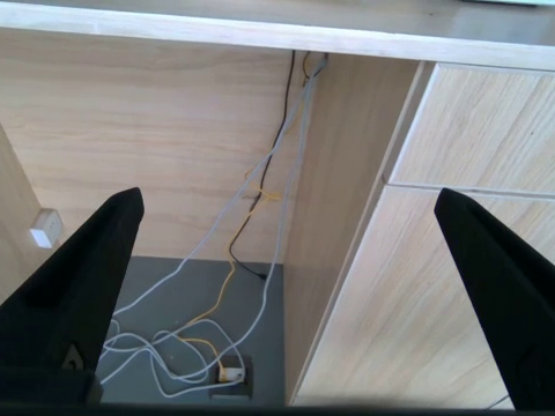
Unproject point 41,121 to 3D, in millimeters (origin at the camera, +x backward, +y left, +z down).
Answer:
(-906, 568, -206)

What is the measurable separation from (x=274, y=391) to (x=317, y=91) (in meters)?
0.771

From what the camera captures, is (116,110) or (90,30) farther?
(116,110)

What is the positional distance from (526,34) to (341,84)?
13.05 inches

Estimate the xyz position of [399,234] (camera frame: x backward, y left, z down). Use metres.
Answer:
(-0.418, -0.131, 0.029)

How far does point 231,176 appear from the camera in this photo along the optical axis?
1.016 m

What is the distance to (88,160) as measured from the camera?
98.5 cm

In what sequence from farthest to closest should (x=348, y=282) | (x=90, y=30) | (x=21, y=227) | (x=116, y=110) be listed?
(x=21, y=227)
(x=116, y=110)
(x=348, y=282)
(x=90, y=30)

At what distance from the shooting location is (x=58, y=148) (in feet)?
3.144

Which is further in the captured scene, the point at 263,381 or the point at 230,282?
the point at 230,282

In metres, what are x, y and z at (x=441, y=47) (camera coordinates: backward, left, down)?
(-0.273, -0.114, -0.111)

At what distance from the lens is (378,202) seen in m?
0.392

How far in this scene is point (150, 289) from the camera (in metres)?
1.182

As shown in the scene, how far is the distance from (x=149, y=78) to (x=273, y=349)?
782 mm

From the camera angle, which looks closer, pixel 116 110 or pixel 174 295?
pixel 116 110

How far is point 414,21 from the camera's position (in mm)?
285

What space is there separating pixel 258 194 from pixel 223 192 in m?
0.096

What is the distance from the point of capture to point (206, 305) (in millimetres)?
1158

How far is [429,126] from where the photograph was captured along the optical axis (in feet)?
1.048

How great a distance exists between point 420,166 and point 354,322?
307 millimetres

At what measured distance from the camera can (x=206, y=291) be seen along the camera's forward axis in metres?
1.190

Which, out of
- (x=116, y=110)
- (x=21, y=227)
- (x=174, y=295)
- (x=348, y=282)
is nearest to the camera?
(x=348, y=282)

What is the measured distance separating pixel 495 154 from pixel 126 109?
785 millimetres
